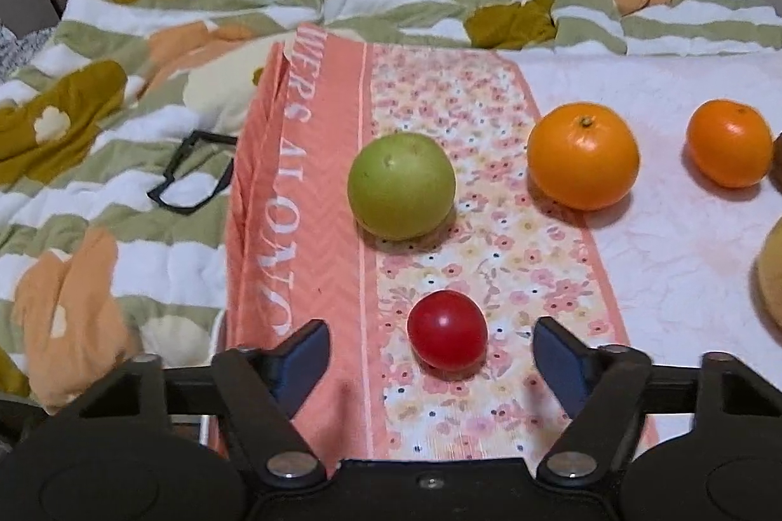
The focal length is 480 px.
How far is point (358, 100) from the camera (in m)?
0.315
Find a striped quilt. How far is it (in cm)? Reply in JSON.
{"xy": [83, 133], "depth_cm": 62.7}
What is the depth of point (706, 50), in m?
0.711
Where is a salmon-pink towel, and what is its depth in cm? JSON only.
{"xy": [305, 222], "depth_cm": 24.6}
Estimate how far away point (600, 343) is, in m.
0.195
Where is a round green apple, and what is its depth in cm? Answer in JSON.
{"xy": [401, 184], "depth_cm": 21.0}
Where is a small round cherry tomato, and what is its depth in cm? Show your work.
Location: (446, 337)
Edge pixels: (407, 339), (488, 331)
Span in pixels = √((488 - 407)² + (339 - 331)²) = 81 px
Physical span ≈ 3.2 cm
Depth = focal length × physical span / span in pixels = 480 × 3.2 / 81 = 19.0 cm
